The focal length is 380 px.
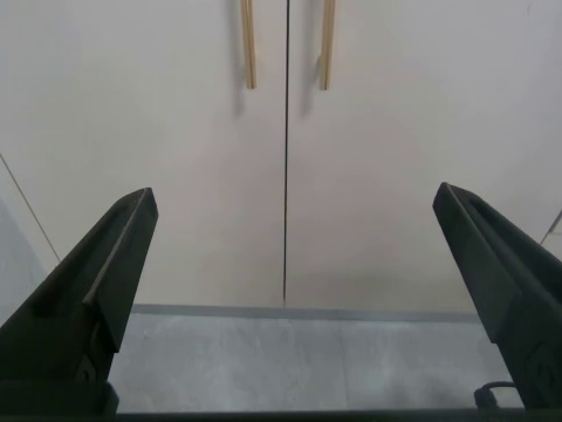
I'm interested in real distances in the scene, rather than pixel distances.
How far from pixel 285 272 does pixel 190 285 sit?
0.181 metres

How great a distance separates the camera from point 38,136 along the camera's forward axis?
1.646 feet

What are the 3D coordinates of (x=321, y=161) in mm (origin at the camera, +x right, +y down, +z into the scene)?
(54, -68, 524)

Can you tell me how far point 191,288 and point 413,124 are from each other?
0.478m

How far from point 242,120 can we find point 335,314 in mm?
509

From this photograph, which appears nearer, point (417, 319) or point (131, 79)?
point (131, 79)

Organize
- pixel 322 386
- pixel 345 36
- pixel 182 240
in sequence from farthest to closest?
pixel 322 386
pixel 182 240
pixel 345 36

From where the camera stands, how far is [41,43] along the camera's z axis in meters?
0.423

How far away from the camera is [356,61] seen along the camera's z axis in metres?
0.435

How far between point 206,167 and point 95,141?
152 millimetres

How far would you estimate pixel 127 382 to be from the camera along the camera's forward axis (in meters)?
0.728

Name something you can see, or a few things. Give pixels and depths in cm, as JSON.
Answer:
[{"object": "double cupboard doors", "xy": [388, 176], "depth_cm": 53.9}]

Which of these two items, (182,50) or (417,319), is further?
(417,319)

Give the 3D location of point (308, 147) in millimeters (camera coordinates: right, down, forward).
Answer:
(36, -85, 509)

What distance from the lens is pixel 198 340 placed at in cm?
79.7

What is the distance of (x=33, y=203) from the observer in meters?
0.577

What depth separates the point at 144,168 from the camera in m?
0.533

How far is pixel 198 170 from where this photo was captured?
53.5 cm
